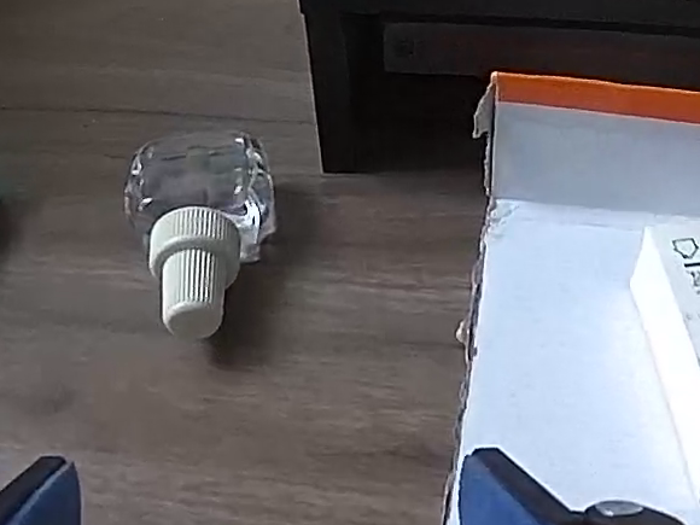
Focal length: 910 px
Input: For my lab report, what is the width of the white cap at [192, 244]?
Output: 2.5 cm
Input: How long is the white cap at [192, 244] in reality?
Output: 4.0 cm
